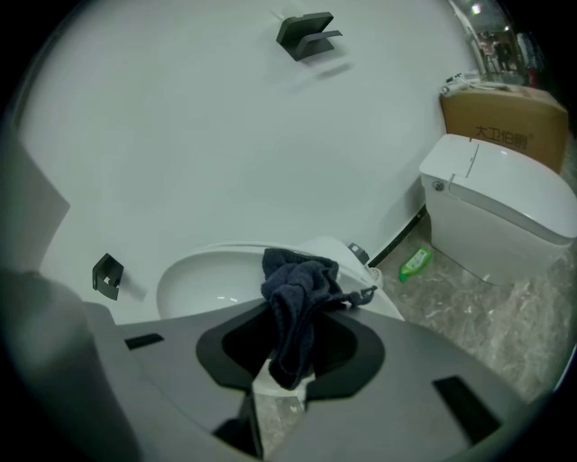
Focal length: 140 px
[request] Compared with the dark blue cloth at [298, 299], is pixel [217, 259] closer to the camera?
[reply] nope
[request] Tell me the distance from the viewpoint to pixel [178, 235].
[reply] 37.3 centimeters
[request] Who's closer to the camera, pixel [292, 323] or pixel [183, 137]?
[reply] pixel [292, 323]
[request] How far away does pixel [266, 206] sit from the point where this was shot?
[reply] 42.0 centimeters
